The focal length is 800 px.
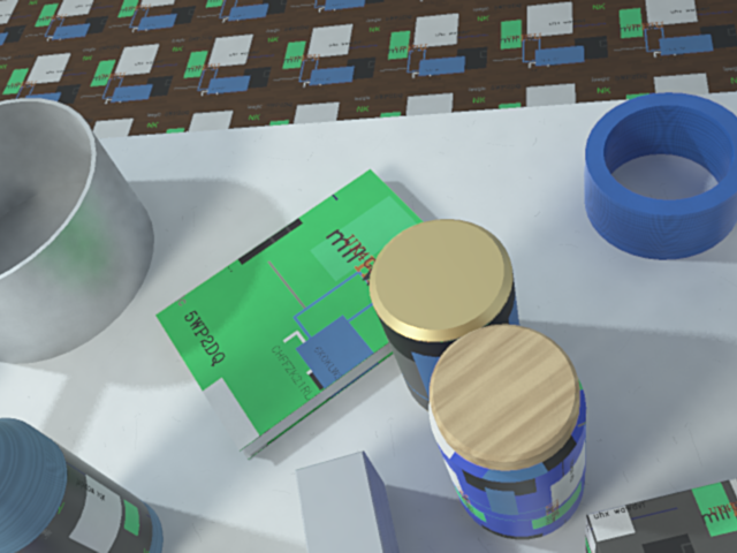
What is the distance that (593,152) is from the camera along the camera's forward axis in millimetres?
505

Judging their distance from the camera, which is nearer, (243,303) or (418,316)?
(418,316)

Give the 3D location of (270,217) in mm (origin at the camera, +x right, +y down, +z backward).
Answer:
(-73, -44, -599)

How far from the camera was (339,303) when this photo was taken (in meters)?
0.525

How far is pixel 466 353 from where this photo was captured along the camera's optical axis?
0.367 m

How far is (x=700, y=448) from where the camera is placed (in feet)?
1.448

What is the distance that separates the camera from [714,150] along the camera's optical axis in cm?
51.7

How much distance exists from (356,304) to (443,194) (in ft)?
0.369

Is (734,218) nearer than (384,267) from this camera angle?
No

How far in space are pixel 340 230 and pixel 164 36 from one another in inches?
76.36

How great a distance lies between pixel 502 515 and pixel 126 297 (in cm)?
31.8

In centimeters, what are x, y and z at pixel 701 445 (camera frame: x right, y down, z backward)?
(18.4, 9.3, -44.2)

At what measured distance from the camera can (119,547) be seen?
434 millimetres

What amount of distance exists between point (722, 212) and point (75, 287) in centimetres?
41.2

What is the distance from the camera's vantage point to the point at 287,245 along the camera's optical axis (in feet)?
1.836

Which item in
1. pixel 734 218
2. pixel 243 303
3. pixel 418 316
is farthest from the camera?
pixel 243 303

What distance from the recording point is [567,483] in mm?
380
